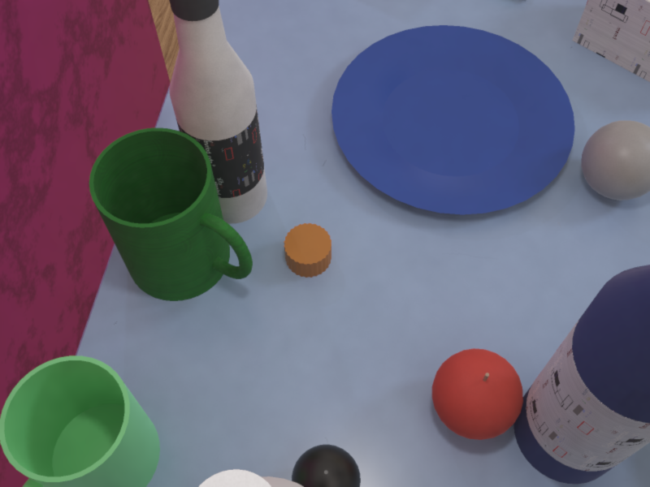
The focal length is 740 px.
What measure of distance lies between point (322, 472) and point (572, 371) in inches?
6.85

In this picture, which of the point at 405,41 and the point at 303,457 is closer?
the point at 303,457

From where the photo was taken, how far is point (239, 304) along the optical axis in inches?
23.40

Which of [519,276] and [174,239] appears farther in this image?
[519,276]

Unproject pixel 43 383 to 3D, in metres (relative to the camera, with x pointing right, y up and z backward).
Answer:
(-0.183, -0.091, -0.482)

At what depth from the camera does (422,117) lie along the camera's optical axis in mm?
684

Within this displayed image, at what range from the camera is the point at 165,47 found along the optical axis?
1.82m

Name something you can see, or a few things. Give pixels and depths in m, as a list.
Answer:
- cap [308,250]: 0.593 m
- ball [618,160]: 0.593 m
- mug [160,192]: 0.603 m
- plate [452,119]: 0.683 m

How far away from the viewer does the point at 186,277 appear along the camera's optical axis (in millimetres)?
566

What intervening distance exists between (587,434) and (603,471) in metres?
0.08

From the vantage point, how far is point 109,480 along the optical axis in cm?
46.5

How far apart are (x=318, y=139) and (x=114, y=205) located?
20.2 centimetres

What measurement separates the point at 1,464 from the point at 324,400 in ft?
2.52

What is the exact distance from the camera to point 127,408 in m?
0.46

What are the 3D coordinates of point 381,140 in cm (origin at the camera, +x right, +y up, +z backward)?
(5.1, 9.3, -66.8)

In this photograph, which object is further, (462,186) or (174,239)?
(462,186)

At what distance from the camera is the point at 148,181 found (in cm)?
58.5

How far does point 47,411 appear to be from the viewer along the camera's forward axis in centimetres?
50.7
